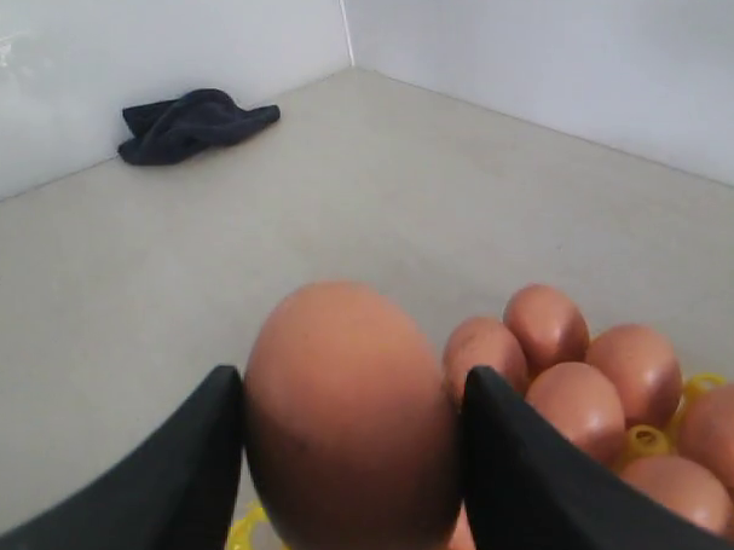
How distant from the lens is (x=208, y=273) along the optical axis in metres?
0.526

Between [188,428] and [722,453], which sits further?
[722,453]

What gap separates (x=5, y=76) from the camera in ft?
2.205

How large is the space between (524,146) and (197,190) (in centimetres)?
36.0

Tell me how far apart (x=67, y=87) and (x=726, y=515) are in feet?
2.512

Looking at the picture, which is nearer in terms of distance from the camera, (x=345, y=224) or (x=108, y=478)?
(x=108, y=478)

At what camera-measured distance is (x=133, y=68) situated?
749 millimetres

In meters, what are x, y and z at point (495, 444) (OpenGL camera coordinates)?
(0.021, -0.028, -0.101)

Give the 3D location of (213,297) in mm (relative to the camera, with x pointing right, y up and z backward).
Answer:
(-128, -19, -494)

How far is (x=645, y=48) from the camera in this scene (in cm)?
50.1

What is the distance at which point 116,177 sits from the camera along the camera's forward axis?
73.9 cm

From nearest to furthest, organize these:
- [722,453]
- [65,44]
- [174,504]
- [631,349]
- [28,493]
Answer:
1. [174,504]
2. [722,453]
3. [631,349]
4. [28,493]
5. [65,44]

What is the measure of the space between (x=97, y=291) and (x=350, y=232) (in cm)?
23.2

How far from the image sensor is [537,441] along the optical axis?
92mm

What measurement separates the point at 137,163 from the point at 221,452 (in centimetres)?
72.5

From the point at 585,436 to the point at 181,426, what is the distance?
0.671ft

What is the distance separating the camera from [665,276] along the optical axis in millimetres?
422

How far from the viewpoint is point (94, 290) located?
0.536 metres

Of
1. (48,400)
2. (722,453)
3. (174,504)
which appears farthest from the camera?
(48,400)

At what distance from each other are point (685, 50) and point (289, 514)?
0.506 meters

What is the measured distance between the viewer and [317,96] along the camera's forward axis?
0.856 m

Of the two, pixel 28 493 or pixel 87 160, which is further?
pixel 87 160

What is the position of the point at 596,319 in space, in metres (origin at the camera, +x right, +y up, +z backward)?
(0.151, -0.029, -0.399)
